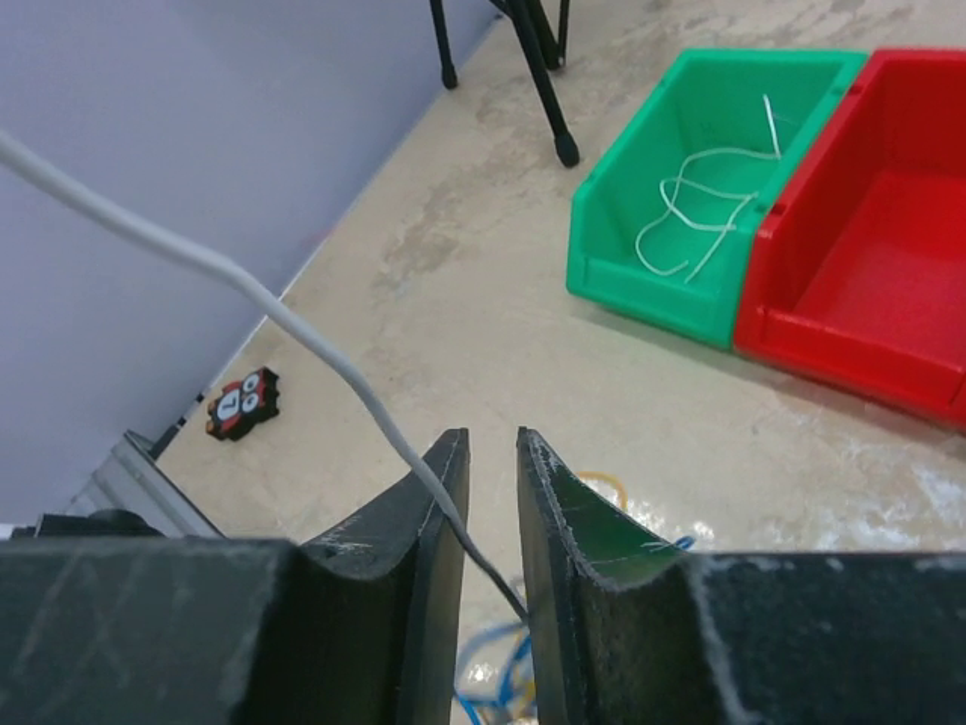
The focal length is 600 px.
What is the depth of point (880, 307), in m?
0.332
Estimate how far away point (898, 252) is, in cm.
34.3
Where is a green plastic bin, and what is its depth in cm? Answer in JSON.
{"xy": [710, 104], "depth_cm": 41.5}
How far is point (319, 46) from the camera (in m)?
0.634
